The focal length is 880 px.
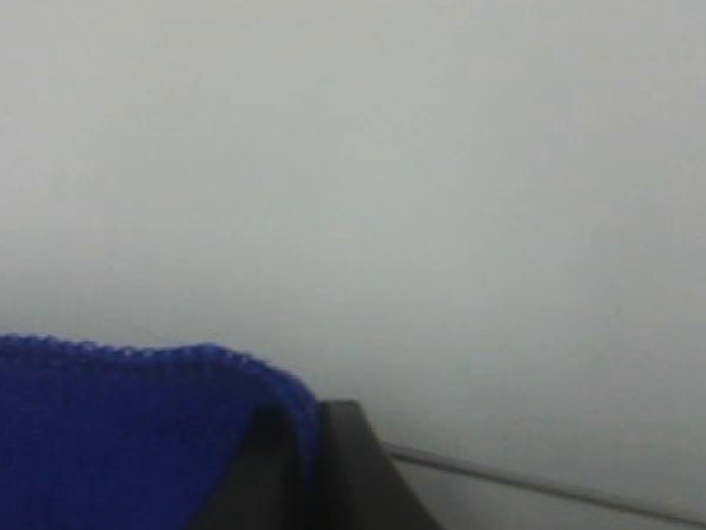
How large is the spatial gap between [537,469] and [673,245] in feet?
0.190

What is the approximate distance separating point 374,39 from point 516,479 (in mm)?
111

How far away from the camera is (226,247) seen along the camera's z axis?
19.1 centimetres

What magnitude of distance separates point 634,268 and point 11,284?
5.20 inches

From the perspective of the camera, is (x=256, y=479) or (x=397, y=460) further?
(x=397, y=460)

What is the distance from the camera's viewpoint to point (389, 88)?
0.211m

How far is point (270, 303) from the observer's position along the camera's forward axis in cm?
18.5

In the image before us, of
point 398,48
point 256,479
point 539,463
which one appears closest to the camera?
point 256,479

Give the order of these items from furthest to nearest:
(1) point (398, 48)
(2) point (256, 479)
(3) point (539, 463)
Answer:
(1) point (398, 48)
(3) point (539, 463)
(2) point (256, 479)

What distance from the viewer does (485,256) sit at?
19.0cm

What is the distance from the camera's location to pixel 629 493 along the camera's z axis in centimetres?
16.8

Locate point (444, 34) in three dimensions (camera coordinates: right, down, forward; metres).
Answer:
(0.023, -0.057, 0.220)

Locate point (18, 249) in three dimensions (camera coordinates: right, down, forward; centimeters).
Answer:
(-7.4, -0.3, 19.0)

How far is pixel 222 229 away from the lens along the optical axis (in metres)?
0.193

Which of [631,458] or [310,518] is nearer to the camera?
[310,518]

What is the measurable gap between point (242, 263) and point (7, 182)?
0.194 feet

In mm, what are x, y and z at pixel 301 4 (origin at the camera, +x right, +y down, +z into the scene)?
(-13, -67, 225)

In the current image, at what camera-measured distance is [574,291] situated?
0.612 feet

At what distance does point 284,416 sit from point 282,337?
6.9 centimetres

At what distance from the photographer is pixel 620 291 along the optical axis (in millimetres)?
186

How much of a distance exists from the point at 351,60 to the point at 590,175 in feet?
0.207

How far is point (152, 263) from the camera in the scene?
0.189m

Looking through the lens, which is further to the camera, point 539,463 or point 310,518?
point 539,463
